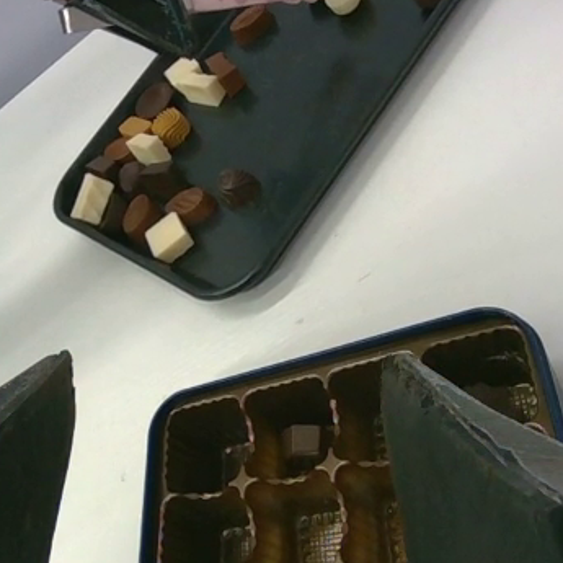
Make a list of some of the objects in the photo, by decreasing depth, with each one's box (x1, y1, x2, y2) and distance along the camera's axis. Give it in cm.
- brown chocolate: [135, 82, 175, 119]; 57.3 cm
- brown chocolate: [230, 5, 274, 46]; 56.0 cm
- white chocolate: [127, 134, 171, 165]; 52.8 cm
- white chocolate: [70, 175, 114, 225]; 52.5 cm
- brown chocolate: [137, 162, 186, 202]; 50.8 cm
- brown chocolate: [122, 194, 162, 245]; 50.7 cm
- brown chocolate: [165, 188, 217, 228]; 48.1 cm
- white chocolate: [145, 212, 194, 263]; 47.4 cm
- brown chocolate: [219, 170, 261, 209]; 47.0 cm

